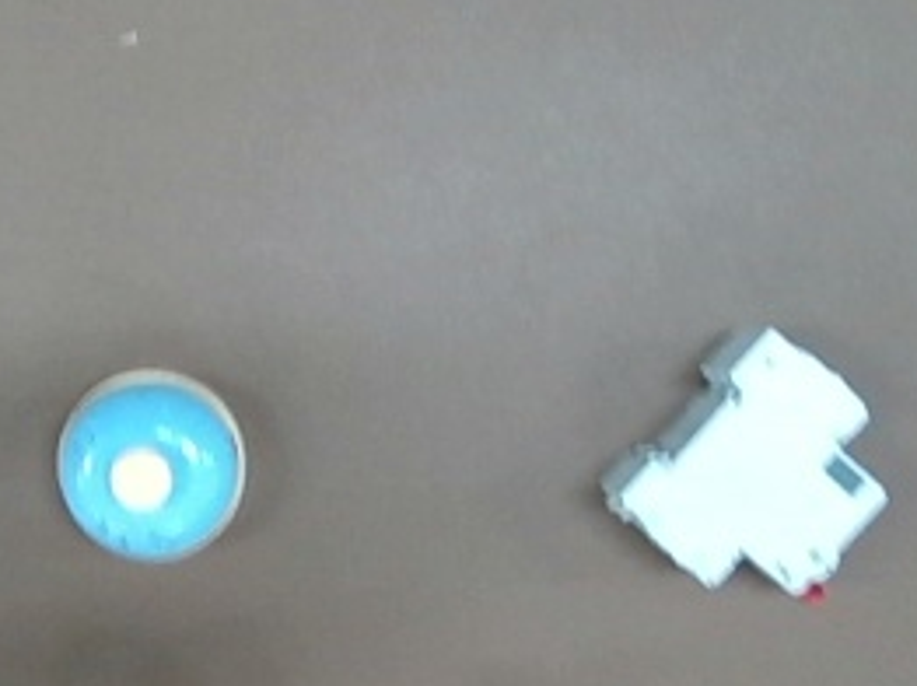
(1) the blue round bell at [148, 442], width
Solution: 59 millimeters
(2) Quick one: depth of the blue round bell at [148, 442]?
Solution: 435 millimeters
